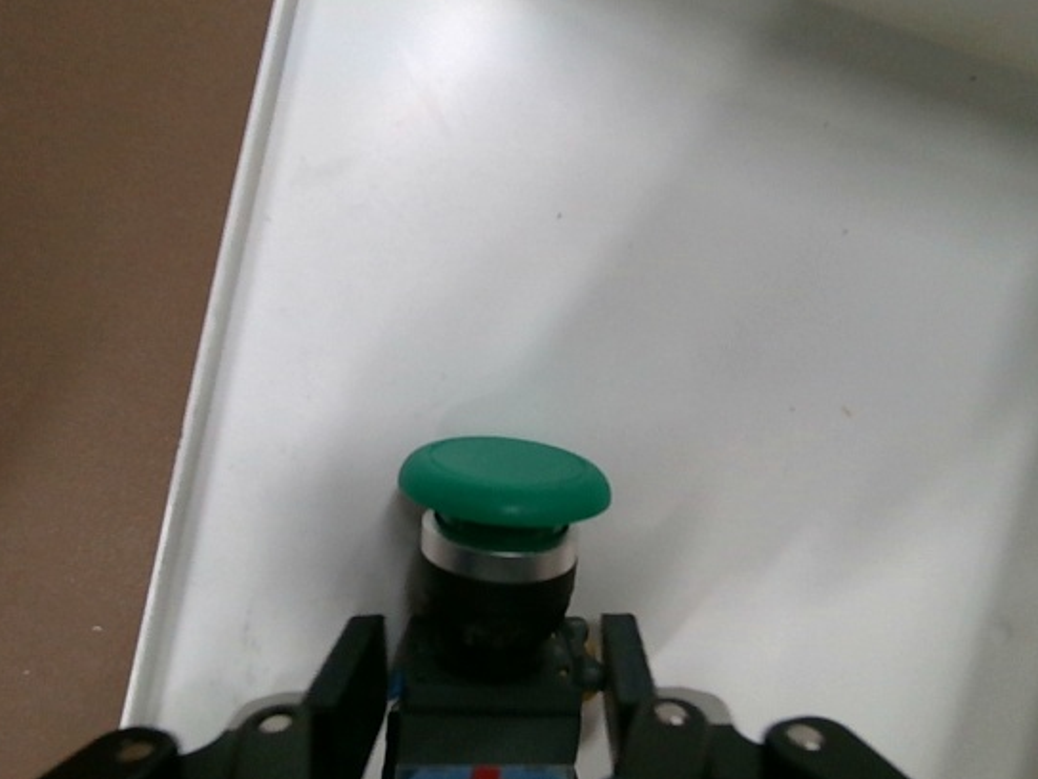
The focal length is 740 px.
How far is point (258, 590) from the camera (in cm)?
15.4
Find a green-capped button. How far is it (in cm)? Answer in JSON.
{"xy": [491, 484], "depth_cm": 12.8}
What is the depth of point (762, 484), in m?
0.166
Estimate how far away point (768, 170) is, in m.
0.160
